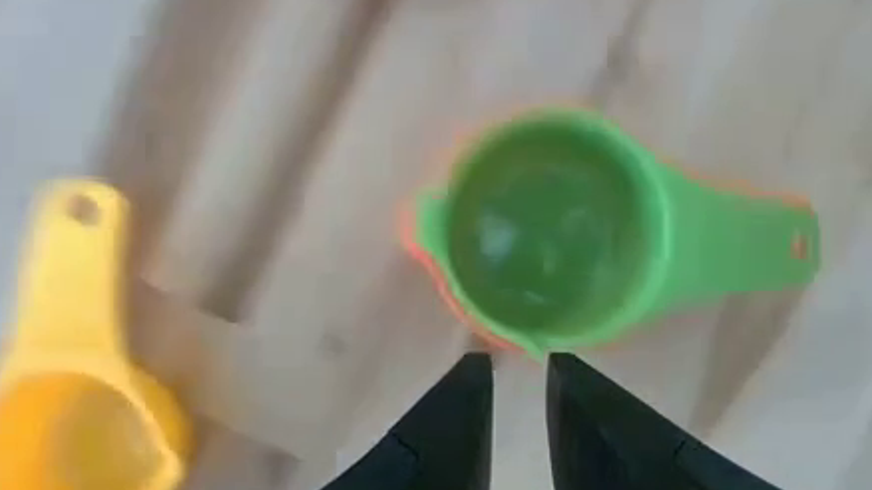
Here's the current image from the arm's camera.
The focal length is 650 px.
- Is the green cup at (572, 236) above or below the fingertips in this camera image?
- The green cup at (572, 236) appears above the fingertips in the camera image.
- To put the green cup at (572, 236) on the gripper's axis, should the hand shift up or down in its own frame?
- It's down.
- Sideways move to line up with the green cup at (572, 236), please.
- 3.2 cm to the right, approximately.
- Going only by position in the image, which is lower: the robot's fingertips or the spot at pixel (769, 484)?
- The spot at pixel (769, 484) is lower in the image.
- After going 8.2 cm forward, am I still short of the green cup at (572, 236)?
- Yes
